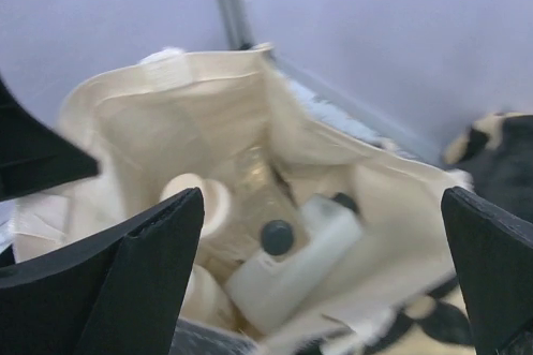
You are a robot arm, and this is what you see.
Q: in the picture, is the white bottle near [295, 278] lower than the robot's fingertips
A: yes
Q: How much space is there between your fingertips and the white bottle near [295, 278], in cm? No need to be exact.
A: 32 cm
